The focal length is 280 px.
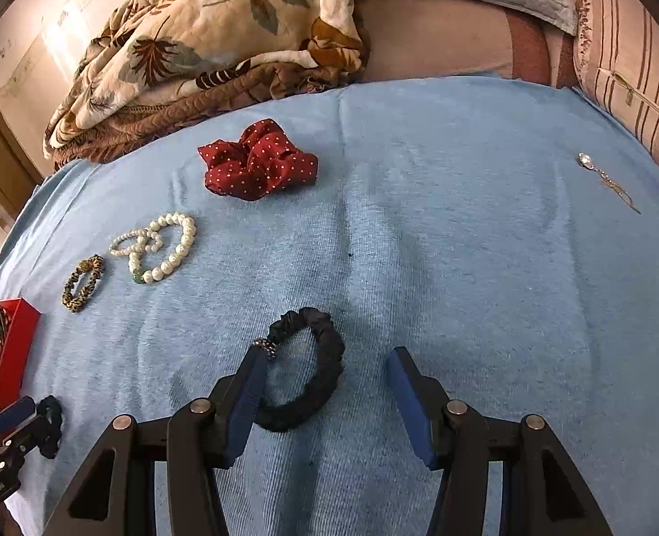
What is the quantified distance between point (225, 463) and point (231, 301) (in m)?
0.109

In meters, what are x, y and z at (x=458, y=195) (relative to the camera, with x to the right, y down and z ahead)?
(0.088, -0.050, 0.173)

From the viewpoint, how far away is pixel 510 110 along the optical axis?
235 millimetres

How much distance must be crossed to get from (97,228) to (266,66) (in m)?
0.310

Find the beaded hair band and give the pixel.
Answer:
(307, 370)

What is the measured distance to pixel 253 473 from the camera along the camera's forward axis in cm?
9.9

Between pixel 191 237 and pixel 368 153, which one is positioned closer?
pixel 191 237

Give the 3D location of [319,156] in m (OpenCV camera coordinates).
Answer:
(-0.008, -0.095, 0.225)

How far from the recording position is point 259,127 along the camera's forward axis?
8.04 inches

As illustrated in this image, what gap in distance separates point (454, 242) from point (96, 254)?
1.024 feet

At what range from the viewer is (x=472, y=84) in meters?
0.288

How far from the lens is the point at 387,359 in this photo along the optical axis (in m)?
0.123

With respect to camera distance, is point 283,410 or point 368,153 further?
point 368,153

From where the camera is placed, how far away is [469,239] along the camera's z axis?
15.2cm

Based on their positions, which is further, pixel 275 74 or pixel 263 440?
pixel 275 74

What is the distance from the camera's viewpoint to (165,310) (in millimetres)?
163

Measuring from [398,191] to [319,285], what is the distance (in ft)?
0.288

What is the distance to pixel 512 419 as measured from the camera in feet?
0.304
